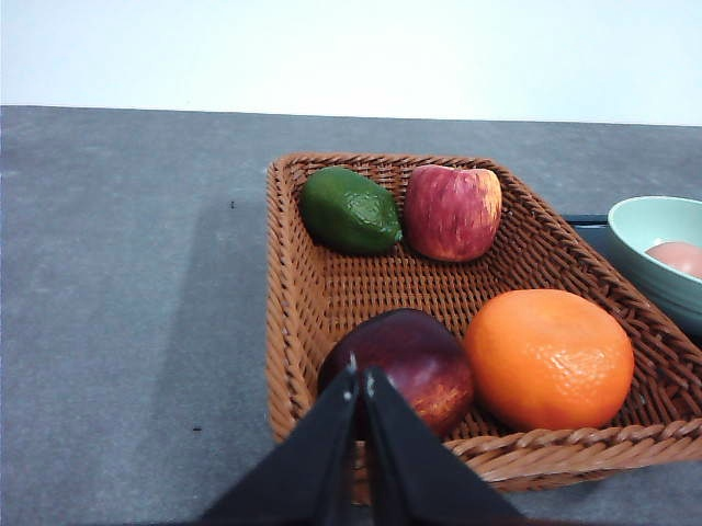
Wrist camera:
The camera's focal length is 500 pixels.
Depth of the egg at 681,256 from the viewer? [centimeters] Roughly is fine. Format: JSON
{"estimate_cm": 39}
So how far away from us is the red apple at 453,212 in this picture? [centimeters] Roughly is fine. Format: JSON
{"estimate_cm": 34}
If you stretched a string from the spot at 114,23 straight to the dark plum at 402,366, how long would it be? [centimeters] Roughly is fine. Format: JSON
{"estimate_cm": 61}
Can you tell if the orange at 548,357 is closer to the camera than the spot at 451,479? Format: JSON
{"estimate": false}
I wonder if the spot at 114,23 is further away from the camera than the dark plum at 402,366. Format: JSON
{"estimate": true}
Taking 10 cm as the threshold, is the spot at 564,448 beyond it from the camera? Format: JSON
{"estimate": true}
